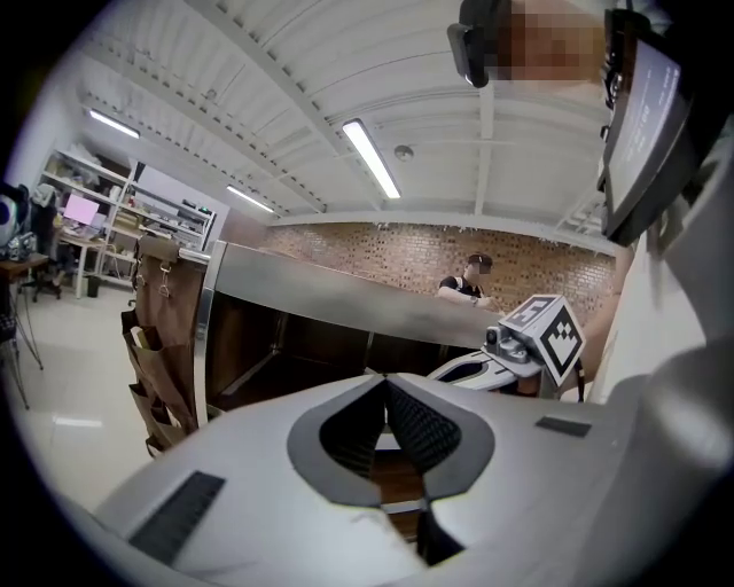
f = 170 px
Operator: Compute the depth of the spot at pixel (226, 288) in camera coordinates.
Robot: 218 millimeters
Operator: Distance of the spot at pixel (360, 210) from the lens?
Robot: 3017 millimeters
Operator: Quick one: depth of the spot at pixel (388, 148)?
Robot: 1671 millimeters
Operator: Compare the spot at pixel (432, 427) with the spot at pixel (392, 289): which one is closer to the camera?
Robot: The spot at pixel (432, 427)
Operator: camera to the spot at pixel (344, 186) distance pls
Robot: 2628 millimeters
